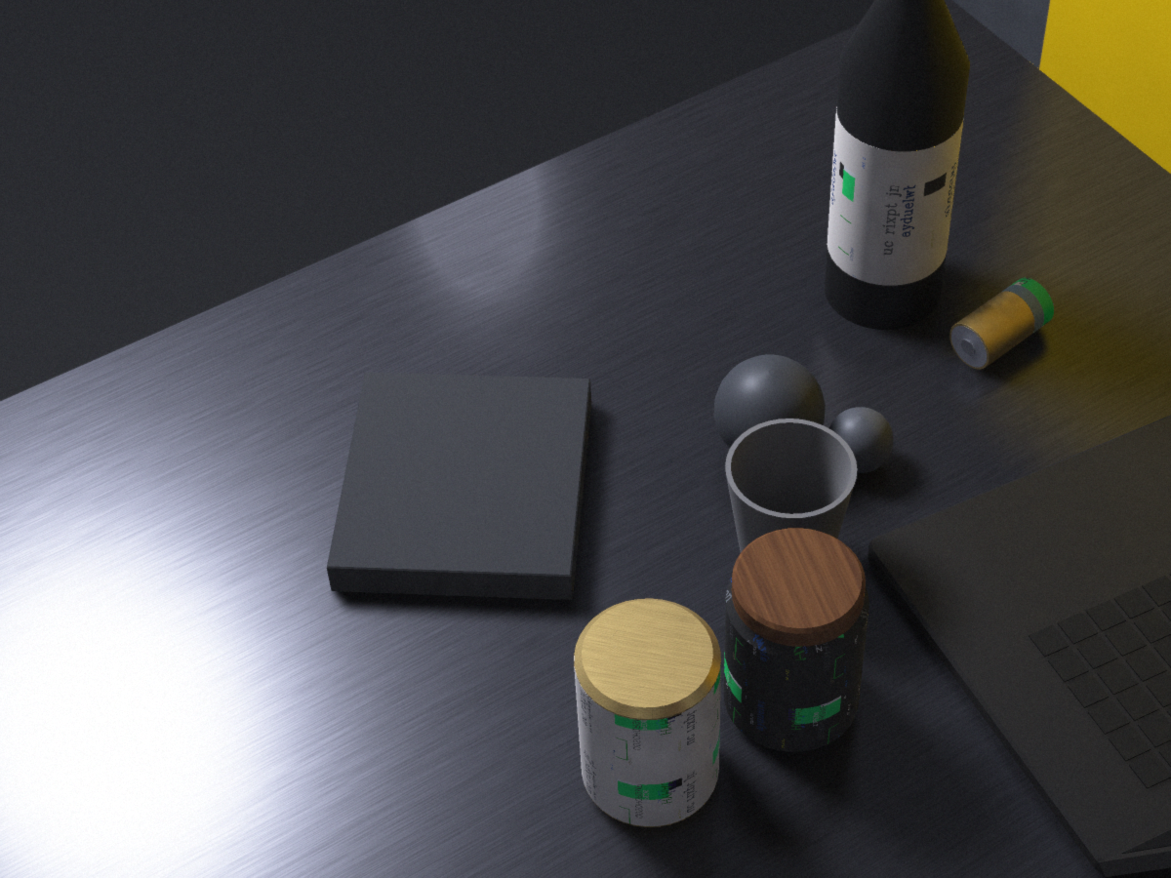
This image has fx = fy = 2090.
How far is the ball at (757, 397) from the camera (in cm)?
124.2
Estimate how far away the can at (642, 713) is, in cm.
106.7
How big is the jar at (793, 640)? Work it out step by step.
Real span ≈ 12.4 cm
Endpoints: (784, 750), (804, 529)
Apparent span = √((804 - 784)² + (750 - 529)²) = 222 px
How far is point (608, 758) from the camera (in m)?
1.063
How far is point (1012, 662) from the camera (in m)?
1.153
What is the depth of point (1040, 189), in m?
1.424
